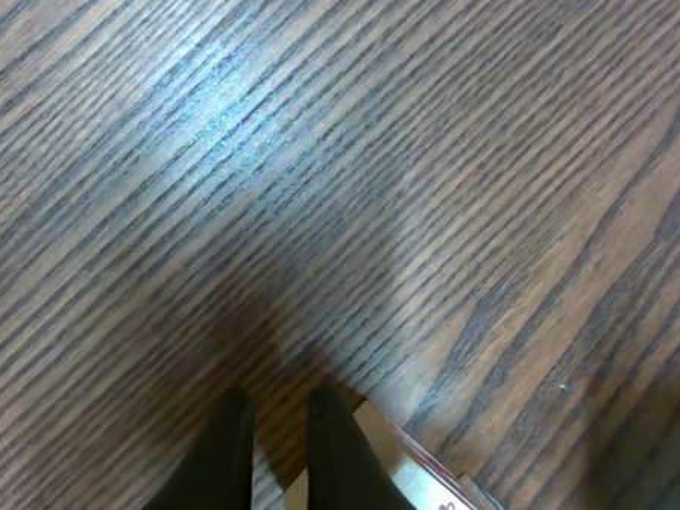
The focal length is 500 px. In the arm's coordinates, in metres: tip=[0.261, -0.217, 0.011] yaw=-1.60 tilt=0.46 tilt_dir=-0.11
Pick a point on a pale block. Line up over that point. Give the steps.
Pale block: pixel (425, 474)
Where the gripper would land: (267, 382)
Gap right in the picture ≈ 0.035 m
Gap up in the picture ≈ -0.018 m
Picture right, in the arm's axes = (cos(yaw), sin(yaw)) = (cos(-1.60), sin(-1.60)) = (-0.029, -1.000)
Picture up, in the arm's axes = (-sin(yaw), cos(yaw)) = (1.000, -0.029)
Move = gap right * picture right + gap up * picture up = 0.035 * (-0.029, -1.000) + (-0.018) * (1.000, -0.029) = (-0.019, -0.034) m
Target = tip + move = (0.261, -0.217) + (-0.019, -0.034) = (0.242, -0.251) m
Length of the move = sqrt((-0.019)^2 + (-0.034)^2) = 0.039 m
Already lined up (within 0.02 m)? 0.039 >= 0.02, so no
